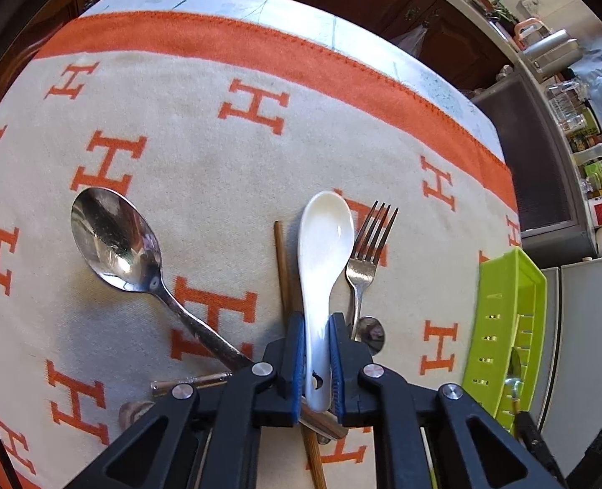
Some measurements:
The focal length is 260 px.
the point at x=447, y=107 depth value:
10.6 inches.
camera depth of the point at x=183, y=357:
4.6 inches.
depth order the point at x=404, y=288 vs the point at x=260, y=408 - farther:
The point at x=404, y=288.
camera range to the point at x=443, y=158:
8.9 inches.
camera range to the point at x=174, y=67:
5.8 inches.
